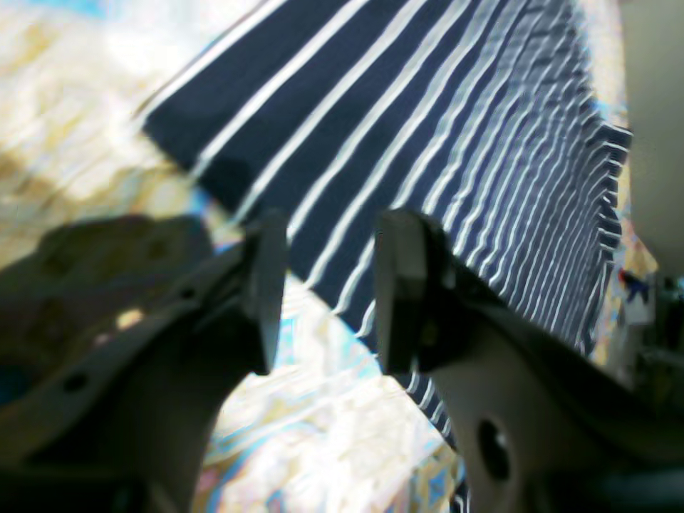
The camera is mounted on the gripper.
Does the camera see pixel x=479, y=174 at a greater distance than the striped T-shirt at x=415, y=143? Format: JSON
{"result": true}
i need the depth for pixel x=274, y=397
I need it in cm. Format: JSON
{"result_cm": 20}
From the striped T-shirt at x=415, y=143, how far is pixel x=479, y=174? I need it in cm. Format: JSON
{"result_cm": 10}
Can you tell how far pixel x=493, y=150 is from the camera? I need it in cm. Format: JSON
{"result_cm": 35}
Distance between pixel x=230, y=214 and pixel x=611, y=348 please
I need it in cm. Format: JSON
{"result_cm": 100}
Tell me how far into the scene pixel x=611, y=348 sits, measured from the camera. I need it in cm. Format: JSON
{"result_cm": 88}
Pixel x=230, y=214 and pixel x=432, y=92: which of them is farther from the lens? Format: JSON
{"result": "pixel x=432, y=92"}
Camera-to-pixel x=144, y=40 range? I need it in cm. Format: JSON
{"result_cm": 14}
